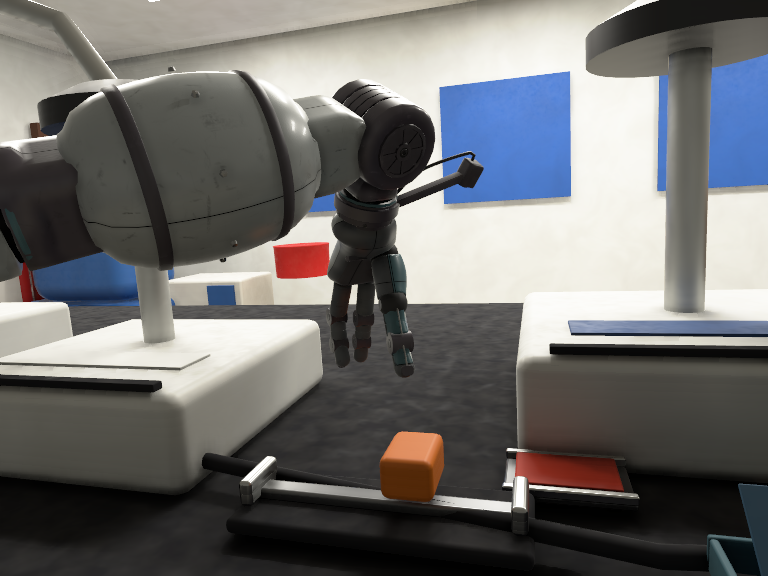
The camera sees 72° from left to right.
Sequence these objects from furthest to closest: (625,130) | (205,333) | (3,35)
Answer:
(3,35)
(625,130)
(205,333)

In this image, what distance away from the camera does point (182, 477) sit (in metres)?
0.74

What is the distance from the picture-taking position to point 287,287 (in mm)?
6165

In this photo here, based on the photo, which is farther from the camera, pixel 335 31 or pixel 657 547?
pixel 335 31

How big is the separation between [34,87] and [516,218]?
5.25 metres

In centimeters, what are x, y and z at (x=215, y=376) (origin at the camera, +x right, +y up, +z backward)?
(-26.2, -13.8, -82.4)

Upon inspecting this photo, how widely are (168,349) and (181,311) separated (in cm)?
142.8

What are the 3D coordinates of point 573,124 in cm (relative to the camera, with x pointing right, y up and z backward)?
(181.4, 156.5, -507.4)

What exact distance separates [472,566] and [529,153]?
5053mm

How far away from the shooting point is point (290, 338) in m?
1.07

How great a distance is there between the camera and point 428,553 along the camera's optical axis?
1.864ft

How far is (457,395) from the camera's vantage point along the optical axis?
1.09 metres

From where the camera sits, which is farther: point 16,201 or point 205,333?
point 205,333

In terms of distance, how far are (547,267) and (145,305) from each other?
4802 mm

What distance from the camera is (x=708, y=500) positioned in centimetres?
67.0

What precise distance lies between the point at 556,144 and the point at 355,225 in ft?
16.58

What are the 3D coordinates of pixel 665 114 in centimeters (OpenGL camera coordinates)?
(255.4, 157.4, -480.9)

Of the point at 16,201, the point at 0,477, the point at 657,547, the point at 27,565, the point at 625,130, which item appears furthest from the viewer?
the point at 625,130

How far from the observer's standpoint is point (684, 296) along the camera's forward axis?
95.7cm

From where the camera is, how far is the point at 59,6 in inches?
185.71

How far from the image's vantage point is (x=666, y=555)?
517 millimetres

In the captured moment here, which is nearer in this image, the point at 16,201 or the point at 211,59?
the point at 16,201

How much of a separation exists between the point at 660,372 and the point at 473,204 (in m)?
4.87
